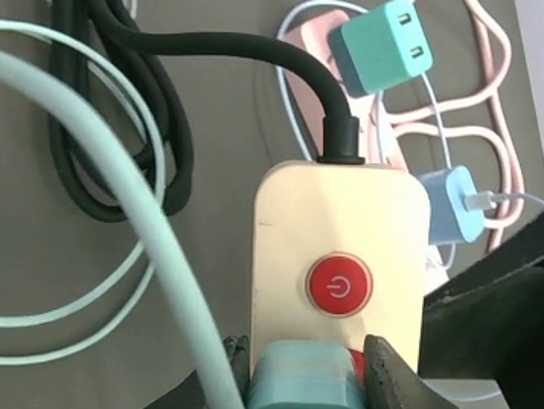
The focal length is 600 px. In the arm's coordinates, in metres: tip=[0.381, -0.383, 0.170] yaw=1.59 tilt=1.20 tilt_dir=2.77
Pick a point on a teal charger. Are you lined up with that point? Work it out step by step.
Teal charger: pixel (305, 403)
Going straight down, the gripper lands at: (305, 350)
Offset right in the picture ≈ -0.019 m
Offset up in the picture ≈ -0.012 m
Picture right, in the arm's axes = (cos(yaw), sin(yaw)) = (cos(1.59), sin(1.59)) = (-0.019, 1.000)
Picture up, in the arm's axes = (-sin(yaw), cos(yaw)) = (-1.000, -0.019)
Move = offset right * picture right + offset up * picture up = -0.019 * (-0.019, 1.000) + (-0.012) * (-1.000, -0.019) = (0.012, -0.019) m
Target = tip + move = (0.381, -0.383) + (0.012, -0.019) = (0.393, -0.402) m
Length of the move = sqrt(0.012^2 + (-0.019)^2) = 0.022 m
Lined up (within 0.02 m)? 0.022 >= 0.02, so no
